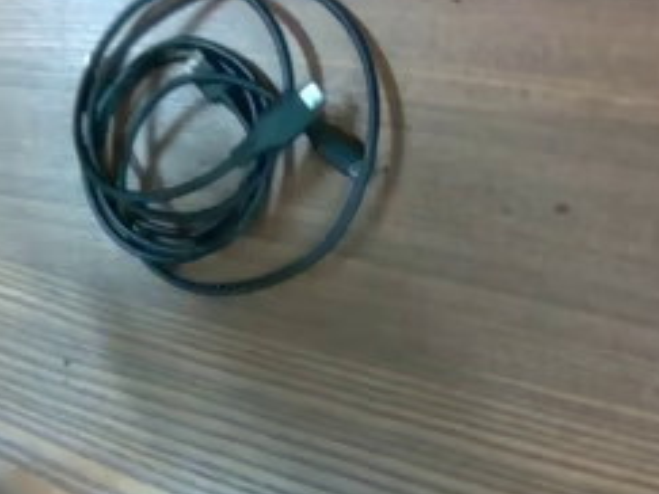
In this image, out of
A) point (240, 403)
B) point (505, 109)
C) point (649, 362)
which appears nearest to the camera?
point (649, 362)

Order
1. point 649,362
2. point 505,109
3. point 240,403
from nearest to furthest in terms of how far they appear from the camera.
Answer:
point 649,362 < point 505,109 < point 240,403

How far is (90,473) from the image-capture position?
474mm

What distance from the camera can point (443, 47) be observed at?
0.429m

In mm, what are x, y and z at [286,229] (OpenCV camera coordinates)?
(-23, -8, 447)

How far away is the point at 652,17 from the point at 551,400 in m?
0.166

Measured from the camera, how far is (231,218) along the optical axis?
44.9cm

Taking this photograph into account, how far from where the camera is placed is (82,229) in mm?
488

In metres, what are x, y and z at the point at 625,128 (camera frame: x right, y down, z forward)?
(0.122, -0.049, 0.399)

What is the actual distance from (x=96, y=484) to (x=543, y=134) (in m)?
0.293

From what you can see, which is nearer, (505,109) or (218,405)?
(505,109)

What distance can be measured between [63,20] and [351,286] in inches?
9.21

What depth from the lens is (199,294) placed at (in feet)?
1.508

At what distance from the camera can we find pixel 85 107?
0.482m

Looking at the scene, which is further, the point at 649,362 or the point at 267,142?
the point at 267,142

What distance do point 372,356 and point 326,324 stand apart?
0.092 feet

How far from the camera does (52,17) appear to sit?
50.7 cm

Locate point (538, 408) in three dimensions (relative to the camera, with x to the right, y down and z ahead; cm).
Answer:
(8.9, 7.1, 40.0)

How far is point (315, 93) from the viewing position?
1.387ft

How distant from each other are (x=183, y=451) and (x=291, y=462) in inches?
2.43

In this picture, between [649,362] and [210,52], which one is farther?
[210,52]

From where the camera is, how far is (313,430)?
17.03 inches

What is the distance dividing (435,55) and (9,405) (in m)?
0.306
